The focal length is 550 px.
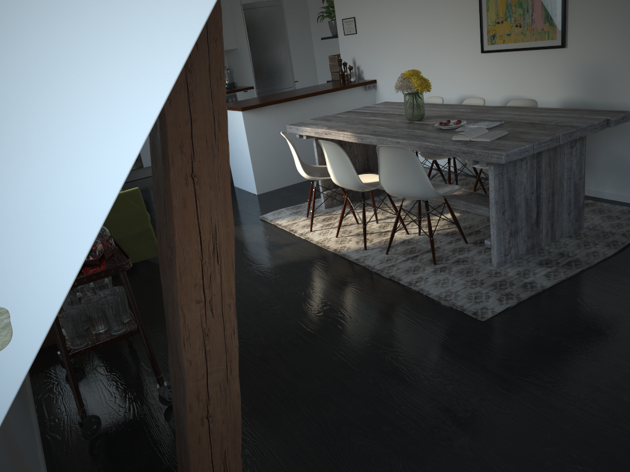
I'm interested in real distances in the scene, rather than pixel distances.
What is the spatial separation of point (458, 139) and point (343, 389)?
164cm

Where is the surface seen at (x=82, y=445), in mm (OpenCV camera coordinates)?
(-988, 891, 2322)

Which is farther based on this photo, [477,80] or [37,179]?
[477,80]

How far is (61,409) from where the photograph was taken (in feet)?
8.50

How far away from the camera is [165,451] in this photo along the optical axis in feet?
7.25

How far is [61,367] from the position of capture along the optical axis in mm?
2964

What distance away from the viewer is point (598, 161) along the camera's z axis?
4142mm

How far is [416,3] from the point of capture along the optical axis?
17.3 feet

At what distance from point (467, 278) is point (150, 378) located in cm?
187

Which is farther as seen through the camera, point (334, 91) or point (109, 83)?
point (334, 91)

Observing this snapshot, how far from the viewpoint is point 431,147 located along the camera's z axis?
325 cm

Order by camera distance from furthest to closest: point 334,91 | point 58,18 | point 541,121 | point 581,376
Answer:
point 334,91 > point 541,121 > point 581,376 > point 58,18

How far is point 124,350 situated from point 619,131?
12.0ft

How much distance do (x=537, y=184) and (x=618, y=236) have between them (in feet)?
2.20

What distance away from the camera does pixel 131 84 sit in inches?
25.3

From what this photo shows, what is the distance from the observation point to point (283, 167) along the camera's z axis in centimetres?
584

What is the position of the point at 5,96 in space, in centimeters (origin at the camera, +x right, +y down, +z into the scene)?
(-33, -15, 58)

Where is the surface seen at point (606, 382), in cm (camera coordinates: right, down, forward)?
(119, 60, 222)

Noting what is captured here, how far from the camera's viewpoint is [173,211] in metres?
1.27

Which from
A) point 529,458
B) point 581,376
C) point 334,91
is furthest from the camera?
point 334,91

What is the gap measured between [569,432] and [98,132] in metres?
1.98

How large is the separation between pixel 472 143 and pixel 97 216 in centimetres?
274

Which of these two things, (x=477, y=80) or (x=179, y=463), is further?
(x=477, y=80)
